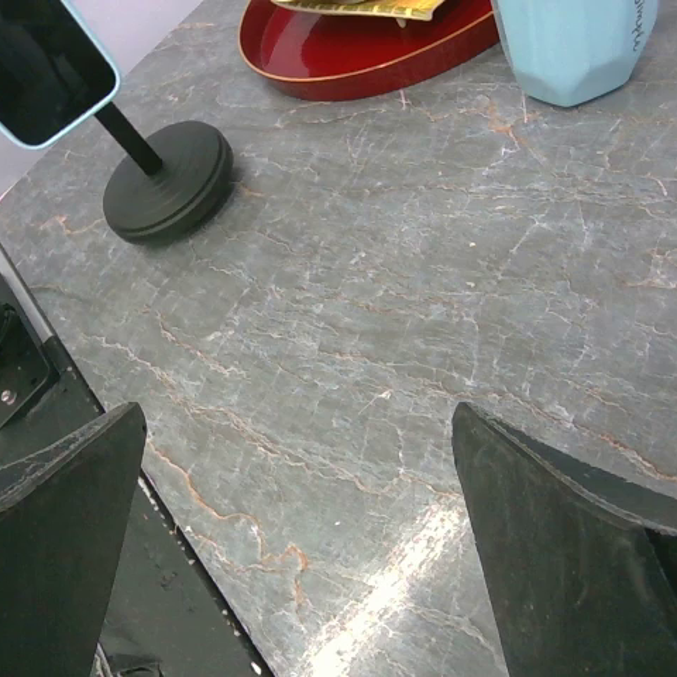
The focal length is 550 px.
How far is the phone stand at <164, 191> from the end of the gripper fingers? The gap is 309 mm.
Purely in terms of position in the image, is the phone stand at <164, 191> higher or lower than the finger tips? The phone stand at <164, 191> is higher in the image.
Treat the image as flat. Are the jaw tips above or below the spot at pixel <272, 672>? In the image, the jaw tips are above the spot at pixel <272, 672>.
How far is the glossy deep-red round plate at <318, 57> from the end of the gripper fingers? The gap is 402 mm.
